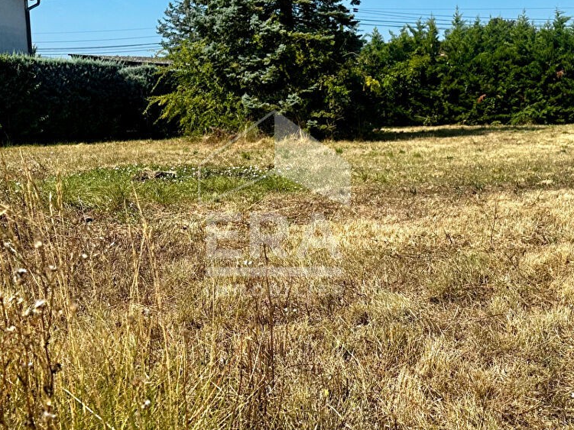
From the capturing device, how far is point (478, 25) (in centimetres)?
2088

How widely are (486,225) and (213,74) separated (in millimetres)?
9302

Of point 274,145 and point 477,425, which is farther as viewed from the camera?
point 274,145

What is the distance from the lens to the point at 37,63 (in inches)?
561

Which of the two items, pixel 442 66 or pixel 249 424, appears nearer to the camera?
pixel 249 424

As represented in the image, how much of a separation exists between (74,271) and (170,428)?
0.67 metres

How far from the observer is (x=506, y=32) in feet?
71.4

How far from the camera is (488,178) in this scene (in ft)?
24.9

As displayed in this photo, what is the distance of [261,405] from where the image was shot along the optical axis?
2.19 meters

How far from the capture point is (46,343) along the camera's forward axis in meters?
1.31

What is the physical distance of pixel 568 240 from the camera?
15.1ft

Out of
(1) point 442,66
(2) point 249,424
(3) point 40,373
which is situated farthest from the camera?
(1) point 442,66

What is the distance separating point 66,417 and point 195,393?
42cm

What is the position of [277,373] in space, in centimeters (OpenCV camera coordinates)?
(-4, 61, 247)

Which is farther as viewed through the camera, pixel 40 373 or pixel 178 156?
pixel 178 156

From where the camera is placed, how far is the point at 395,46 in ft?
66.9

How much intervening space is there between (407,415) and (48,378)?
4.26 feet

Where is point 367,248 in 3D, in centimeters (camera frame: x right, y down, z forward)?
(55, 23, 440)

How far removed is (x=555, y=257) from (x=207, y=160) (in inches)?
257

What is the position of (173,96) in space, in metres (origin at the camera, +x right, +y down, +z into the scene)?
(-2.58, -2.70, 14.47)

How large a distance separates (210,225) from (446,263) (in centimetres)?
199

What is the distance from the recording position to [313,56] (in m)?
12.6

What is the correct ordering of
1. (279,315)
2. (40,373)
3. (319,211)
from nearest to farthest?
1. (40,373)
2. (279,315)
3. (319,211)
